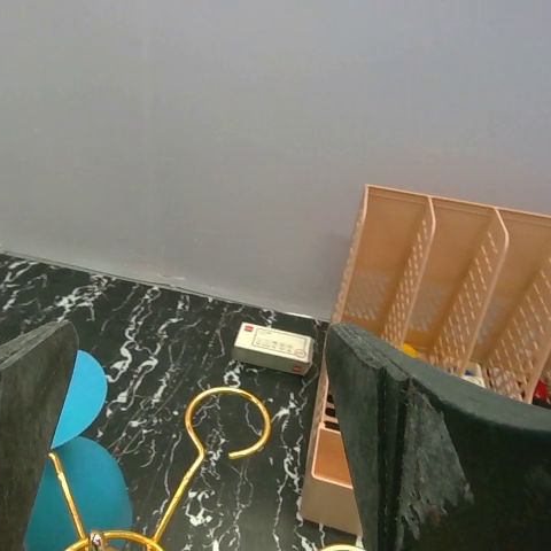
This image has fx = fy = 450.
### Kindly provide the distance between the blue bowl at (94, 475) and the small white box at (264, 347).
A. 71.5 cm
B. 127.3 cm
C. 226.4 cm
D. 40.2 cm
D

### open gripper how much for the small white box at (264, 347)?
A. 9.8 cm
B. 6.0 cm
B

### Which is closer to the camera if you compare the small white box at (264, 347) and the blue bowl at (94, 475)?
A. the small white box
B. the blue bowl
B

